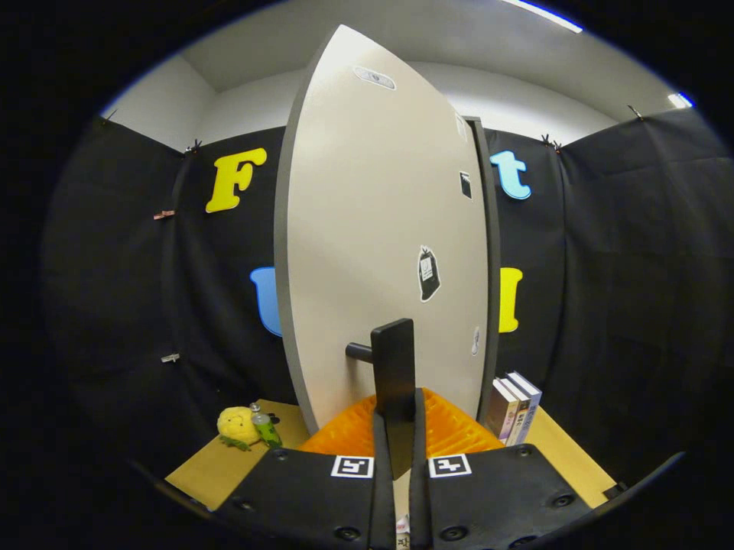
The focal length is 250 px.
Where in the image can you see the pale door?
[375, 252]

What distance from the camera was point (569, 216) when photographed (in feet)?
2.65

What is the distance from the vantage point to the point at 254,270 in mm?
866

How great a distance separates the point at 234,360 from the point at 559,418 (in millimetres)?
1489

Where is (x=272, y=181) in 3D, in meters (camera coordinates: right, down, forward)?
(-0.376, -0.412, 0.862)

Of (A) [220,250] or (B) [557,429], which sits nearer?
(B) [557,429]

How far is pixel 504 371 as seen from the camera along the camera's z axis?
0.90 metres

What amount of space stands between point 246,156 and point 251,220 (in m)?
0.35

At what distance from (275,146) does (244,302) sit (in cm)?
72.3

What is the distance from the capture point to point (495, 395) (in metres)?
0.50

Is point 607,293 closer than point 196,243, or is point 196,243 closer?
point 607,293

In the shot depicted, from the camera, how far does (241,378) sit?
34.18 inches

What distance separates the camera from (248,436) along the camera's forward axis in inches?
21.61

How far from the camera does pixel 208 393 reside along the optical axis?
0.85m

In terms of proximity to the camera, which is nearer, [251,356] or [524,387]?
[524,387]

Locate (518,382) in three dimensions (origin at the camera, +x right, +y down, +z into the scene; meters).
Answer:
(0.391, 0.327, 0.515)

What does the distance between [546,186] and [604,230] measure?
36.3cm

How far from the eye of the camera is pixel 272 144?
86.3 centimetres
